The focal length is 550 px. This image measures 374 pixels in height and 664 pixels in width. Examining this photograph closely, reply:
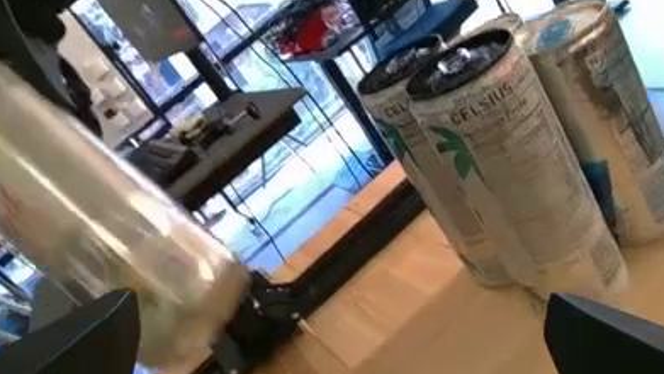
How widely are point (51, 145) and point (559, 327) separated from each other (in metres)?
0.204

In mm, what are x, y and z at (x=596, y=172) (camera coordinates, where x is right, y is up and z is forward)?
(139, 7, 296)

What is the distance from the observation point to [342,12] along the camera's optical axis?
2687 millimetres

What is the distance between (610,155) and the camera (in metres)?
0.287

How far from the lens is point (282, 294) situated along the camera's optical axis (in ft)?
2.481

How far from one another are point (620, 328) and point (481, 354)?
0.825 feet

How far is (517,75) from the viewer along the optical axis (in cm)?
24.2

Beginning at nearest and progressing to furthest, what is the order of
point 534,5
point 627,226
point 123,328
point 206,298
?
point 123,328, point 206,298, point 627,226, point 534,5

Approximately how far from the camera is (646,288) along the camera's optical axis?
0.973 feet

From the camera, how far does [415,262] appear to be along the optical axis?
2.276 feet

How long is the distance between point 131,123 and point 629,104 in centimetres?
327.8

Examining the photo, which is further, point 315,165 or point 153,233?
point 315,165

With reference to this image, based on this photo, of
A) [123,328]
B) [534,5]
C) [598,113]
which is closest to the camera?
[123,328]

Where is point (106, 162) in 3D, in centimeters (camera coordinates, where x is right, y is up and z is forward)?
(-9.5, 1.0, 22.6)

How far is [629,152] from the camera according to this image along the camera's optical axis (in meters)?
0.286

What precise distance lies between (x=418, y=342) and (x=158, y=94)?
10.696 ft

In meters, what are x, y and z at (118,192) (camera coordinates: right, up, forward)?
(-0.086, -0.002, 0.217)

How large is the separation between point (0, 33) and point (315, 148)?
3252mm

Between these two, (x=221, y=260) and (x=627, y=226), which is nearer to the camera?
(x=221, y=260)

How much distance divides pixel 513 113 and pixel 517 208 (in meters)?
0.048

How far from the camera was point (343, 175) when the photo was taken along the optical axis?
10.574 feet

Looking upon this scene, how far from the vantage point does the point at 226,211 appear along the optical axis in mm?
3445

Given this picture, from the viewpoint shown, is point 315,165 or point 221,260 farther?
point 315,165
